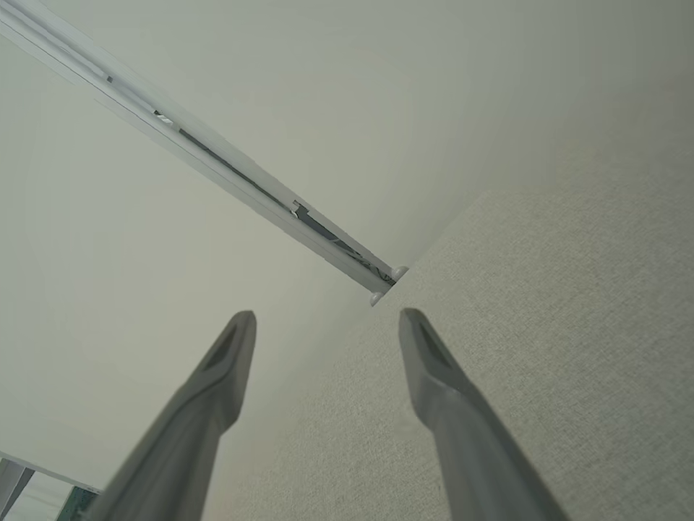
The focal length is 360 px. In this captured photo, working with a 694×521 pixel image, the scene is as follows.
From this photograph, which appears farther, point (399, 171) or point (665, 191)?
point (399, 171)

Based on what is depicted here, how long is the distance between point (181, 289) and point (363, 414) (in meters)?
0.558

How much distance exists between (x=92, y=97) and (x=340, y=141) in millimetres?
432

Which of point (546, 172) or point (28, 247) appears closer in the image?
point (546, 172)

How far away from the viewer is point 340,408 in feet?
1.267

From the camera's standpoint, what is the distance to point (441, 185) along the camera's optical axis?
0.721 meters

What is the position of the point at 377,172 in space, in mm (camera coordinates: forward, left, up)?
(698, -58, 166)

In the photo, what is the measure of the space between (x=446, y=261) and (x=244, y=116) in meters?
0.448

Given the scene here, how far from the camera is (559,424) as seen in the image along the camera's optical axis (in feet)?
0.666

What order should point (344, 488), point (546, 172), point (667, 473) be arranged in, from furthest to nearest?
point (546, 172) > point (344, 488) > point (667, 473)

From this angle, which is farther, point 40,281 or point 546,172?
point 40,281

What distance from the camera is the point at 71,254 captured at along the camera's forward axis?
2.265 ft

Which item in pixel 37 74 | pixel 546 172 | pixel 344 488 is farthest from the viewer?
pixel 37 74

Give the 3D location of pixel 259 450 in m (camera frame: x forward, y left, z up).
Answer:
(0.486, 0.126, -0.274)

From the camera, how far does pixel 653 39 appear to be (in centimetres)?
64.6

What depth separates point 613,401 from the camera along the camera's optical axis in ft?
0.624

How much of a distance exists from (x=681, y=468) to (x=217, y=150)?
70.2 cm

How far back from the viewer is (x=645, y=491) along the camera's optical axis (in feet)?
0.512

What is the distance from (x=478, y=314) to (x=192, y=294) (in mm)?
632

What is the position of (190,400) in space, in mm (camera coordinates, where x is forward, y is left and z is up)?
(70, 33, -29)

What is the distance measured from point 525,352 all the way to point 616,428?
0.243 ft

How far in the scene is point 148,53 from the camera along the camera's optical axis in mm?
580

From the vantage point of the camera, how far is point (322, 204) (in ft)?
2.347
